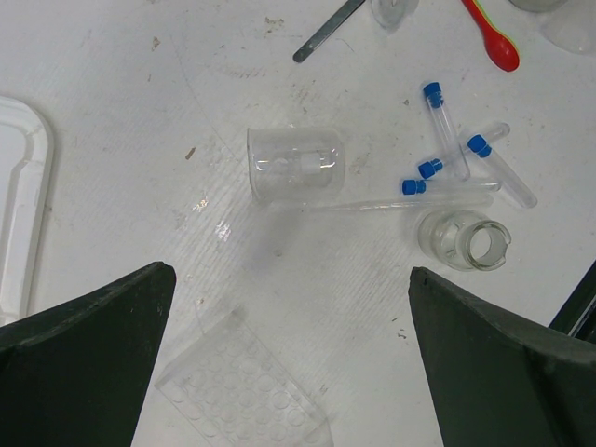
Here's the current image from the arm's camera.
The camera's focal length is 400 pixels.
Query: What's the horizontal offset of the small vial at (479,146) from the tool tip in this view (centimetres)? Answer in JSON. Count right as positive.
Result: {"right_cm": 14.4}
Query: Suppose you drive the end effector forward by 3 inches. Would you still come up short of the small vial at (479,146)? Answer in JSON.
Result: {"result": true}
